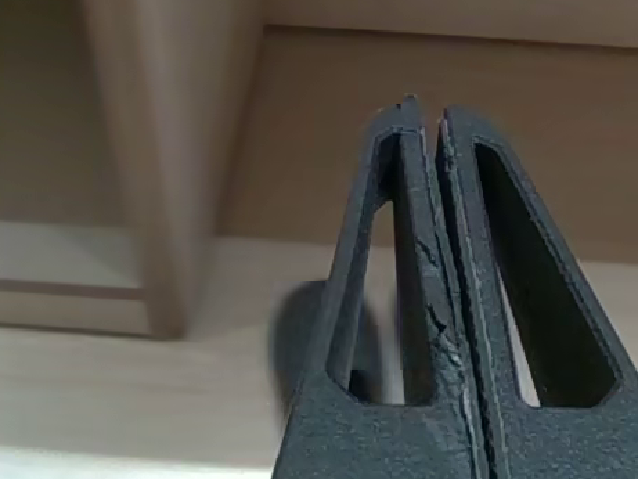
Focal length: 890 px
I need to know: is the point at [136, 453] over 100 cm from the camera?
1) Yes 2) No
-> 2) No
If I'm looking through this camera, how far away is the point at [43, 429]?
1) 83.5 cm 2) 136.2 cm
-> 1) 83.5 cm
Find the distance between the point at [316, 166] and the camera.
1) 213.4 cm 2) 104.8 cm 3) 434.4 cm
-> 2) 104.8 cm
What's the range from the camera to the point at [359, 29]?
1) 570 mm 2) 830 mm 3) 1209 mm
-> 3) 1209 mm
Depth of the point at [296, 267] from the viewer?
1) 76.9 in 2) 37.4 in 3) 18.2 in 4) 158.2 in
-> 2) 37.4 in
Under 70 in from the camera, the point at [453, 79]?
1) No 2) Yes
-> 2) Yes
